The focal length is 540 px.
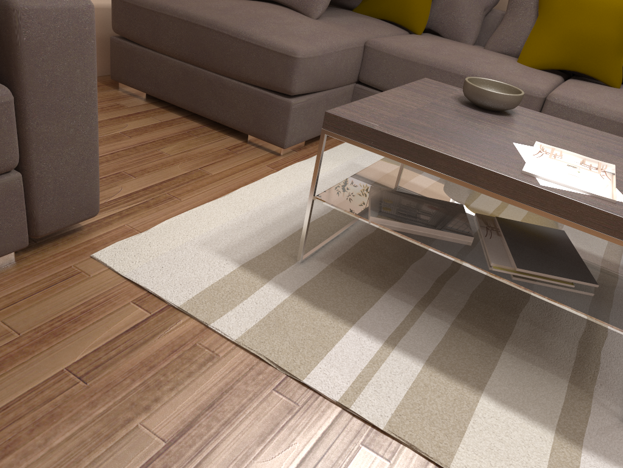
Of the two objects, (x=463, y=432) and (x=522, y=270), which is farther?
(x=522, y=270)

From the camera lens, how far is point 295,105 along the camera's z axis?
2608mm

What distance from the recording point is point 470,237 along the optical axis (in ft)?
5.55

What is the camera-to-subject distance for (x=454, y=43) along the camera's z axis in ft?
10.5

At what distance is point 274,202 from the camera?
89.5 inches

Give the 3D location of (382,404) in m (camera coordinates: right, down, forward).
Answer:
(0.18, 0.44, 1.40)

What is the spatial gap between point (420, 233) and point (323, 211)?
664mm

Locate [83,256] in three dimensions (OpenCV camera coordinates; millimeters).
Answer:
(-733, 73, 1731)

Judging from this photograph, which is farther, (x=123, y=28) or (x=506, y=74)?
(x=123, y=28)

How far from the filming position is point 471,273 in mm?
2055

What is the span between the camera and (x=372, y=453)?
1.27 metres

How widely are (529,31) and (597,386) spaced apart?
7.54 feet

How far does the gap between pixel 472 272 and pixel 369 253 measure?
400 mm

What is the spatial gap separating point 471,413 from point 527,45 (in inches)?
92.1

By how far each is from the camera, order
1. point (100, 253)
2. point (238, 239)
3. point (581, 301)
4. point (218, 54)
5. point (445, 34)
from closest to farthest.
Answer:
point (581, 301)
point (100, 253)
point (238, 239)
point (218, 54)
point (445, 34)

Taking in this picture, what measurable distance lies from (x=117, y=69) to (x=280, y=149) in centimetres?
115

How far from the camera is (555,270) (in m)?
1.59

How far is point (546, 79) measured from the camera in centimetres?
278

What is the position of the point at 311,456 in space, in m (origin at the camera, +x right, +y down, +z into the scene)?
(0.00, 0.51, 1.23)

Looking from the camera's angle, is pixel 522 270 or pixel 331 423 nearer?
pixel 331 423

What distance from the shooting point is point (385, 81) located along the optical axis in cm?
296

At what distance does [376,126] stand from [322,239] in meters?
0.61

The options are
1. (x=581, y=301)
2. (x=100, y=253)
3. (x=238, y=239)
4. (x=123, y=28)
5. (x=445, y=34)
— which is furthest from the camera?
(x=445, y=34)
